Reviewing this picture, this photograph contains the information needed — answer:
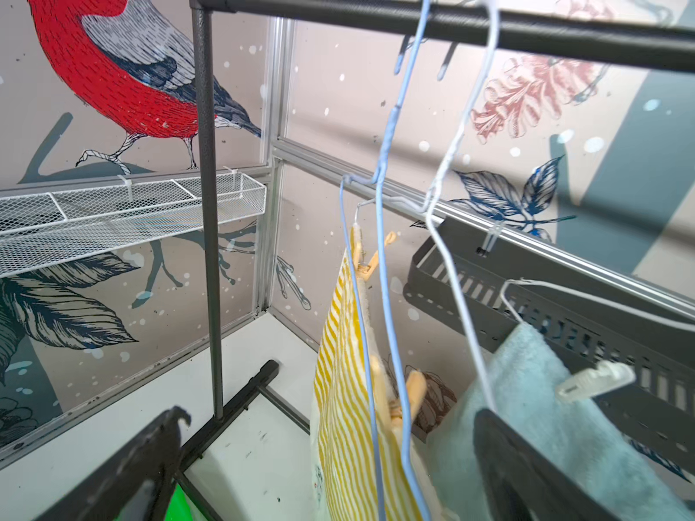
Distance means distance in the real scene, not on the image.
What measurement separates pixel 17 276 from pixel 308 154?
0.491m

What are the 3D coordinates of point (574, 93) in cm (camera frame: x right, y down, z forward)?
(27.6, -19.2, 37.8)

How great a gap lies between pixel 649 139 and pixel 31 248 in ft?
2.407

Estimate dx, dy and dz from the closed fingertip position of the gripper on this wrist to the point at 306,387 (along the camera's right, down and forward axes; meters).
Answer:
(-0.086, 0.207, 0.539)

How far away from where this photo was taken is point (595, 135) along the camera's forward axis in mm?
379

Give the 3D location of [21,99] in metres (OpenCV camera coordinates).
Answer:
(-0.395, -0.182, 0.321)

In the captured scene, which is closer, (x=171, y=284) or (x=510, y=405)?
(x=510, y=405)

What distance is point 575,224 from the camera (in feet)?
1.361

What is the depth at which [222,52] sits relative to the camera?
0.488 m

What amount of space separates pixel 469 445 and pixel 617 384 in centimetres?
17.0

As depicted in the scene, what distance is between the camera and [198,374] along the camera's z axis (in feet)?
1.957

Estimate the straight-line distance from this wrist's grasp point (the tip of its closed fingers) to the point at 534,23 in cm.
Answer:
19.3

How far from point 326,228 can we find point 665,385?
20.96 inches

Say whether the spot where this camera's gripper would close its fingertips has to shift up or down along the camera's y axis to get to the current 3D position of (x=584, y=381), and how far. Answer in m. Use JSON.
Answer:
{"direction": "down", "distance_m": 0.035}

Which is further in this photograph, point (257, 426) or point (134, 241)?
point (257, 426)

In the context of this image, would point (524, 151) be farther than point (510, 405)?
Yes

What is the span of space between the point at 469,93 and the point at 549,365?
0.351m

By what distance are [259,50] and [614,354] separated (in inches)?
27.24

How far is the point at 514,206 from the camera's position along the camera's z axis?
447 mm

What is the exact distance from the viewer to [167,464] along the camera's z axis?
3.30 inches

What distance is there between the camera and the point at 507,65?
1.327 ft

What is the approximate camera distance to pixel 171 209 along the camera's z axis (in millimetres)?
484

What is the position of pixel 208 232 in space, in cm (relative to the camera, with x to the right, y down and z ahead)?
(-16.7, -3.1, 33.8)

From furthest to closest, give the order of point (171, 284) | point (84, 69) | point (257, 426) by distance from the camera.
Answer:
1. point (171, 284)
2. point (257, 426)
3. point (84, 69)

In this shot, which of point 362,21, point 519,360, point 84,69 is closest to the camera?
point 362,21

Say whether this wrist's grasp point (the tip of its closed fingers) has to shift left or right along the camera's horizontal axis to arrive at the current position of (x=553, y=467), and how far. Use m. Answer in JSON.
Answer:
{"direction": "right", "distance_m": 0.055}

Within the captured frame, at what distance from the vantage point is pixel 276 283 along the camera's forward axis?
80.5cm
